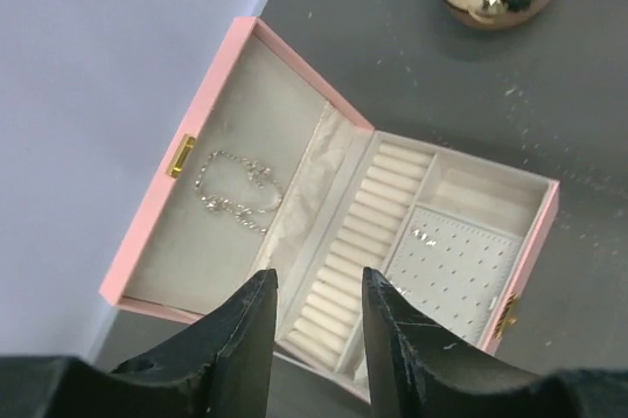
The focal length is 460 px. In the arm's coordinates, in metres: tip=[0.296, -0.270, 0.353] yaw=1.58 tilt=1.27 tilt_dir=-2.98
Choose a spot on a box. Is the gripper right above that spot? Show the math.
Box: pixel (155, 216)
Where the gripper would land: (485, 355)
Gap right in the picture ≈ -0.167 m
Gap up in the picture ≈ 0.082 m
Picture right, in the arm's axes = (cos(yaw), sin(yaw)) = (cos(1.58), sin(1.58)) = (-0.009, 1.000)
Picture up, in the arm's axes = (-sin(yaw), cos(yaw)) = (-1.000, -0.009)
Move = gap right * picture right + gap up * picture up = -0.167 * (-0.009, 1.000) + 0.082 * (-1.000, -0.009) = (-0.080, -0.168) m
Goal = tip + move = (0.296, -0.270) + (-0.080, -0.168) = (0.216, -0.438) m
Distance to move = sqrt((-0.080)^2 + (-0.168)^2) = 0.186 m
Lined up (within 0.02 m)? 0.186 >= 0.02, so no
